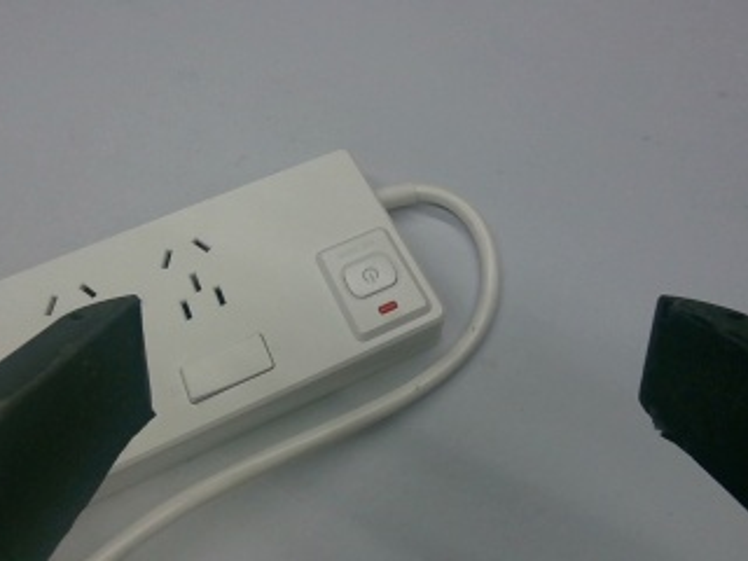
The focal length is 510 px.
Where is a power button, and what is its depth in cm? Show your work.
Location: (372, 274)
Endpoints: (347, 286), (391, 264)
Size in the image = √((391 - 347)² + (286 - 264)²) = 49 px
Real size ≈ 1.8 cm
Distance = focal length · real size / size in the image = 510 · 1.8 / 49 = 18.7 cm
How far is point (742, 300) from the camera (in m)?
0.202
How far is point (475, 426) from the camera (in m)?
0.184
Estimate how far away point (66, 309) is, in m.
0.182
